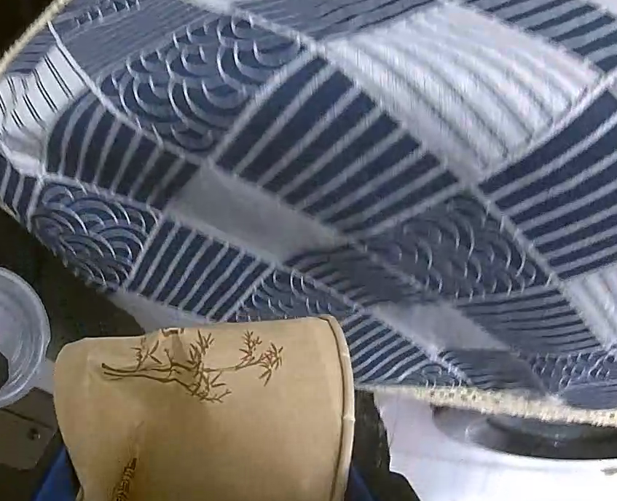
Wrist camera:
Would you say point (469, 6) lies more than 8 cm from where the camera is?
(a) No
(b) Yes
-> (b) Yes
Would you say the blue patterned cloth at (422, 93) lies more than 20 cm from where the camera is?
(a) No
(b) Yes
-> (a) No
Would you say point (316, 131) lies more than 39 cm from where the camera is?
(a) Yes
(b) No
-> (b) No
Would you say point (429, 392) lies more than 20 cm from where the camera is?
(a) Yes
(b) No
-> (a) Yes
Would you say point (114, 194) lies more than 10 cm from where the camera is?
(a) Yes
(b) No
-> (a) Yes
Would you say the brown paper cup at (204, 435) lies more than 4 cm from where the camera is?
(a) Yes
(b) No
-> (a) Yes
